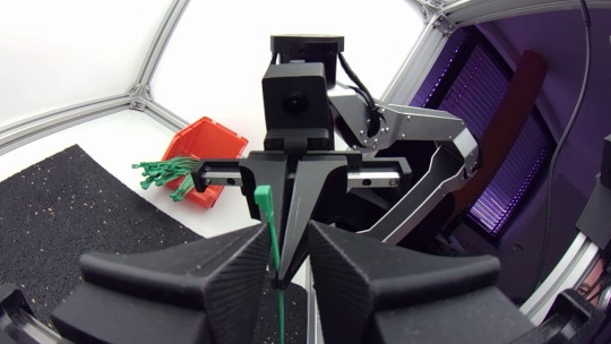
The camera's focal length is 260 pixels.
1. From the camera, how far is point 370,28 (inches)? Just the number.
25.9
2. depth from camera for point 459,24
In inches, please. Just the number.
22.1
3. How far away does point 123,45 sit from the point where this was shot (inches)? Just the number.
20.4
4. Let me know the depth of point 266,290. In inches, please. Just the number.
17.0
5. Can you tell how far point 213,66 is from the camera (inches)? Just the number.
27.5
